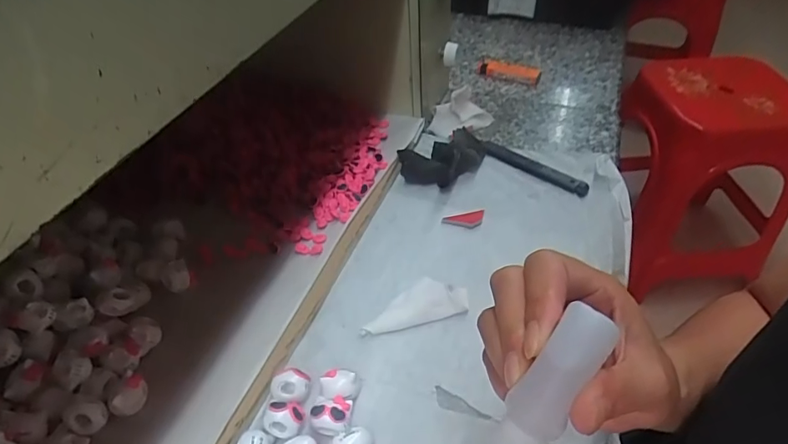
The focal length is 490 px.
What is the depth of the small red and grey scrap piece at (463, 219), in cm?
44.2
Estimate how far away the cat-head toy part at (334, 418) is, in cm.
31.3
